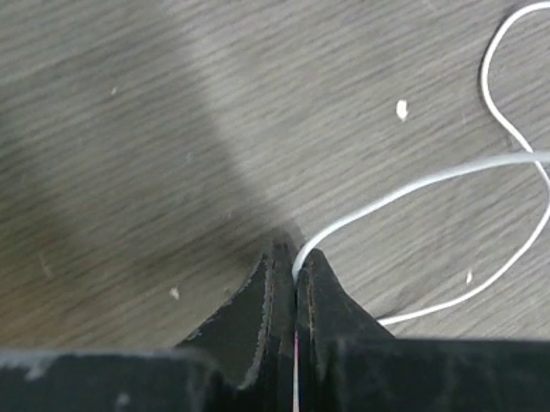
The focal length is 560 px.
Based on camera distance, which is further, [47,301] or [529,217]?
[529,217]

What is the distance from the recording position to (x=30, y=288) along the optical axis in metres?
0.135

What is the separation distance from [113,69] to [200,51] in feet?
0.069

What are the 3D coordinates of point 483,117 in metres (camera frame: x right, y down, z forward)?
(0.064, -0.027, 0.165)

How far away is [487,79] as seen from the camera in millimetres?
163

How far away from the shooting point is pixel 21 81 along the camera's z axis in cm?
12.4

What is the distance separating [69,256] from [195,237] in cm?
3.0

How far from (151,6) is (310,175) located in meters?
0.059

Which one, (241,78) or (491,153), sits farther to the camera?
(491,153)

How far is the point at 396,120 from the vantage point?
156 mm

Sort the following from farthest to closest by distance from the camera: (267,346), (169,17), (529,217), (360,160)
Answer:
1. (529,217)
2. (360,160)
3. (169,17)
4. (267,346)

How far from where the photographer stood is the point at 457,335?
0.186 meters

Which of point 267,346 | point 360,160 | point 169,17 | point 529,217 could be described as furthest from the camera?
point 529,217

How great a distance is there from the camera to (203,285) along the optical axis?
14.9cm

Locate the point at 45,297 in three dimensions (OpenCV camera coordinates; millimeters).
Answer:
(-55, 22, 136)

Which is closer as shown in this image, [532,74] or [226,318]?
[226,318]

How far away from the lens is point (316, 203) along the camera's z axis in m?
0.154

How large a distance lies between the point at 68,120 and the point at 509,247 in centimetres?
14.0

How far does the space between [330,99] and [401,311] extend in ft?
0.231

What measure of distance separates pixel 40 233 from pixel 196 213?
0.121 feet

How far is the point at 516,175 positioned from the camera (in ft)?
0.573

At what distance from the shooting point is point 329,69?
14.6 cm

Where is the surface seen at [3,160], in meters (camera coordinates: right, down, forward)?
(-0.061, -0.010, 0.126)
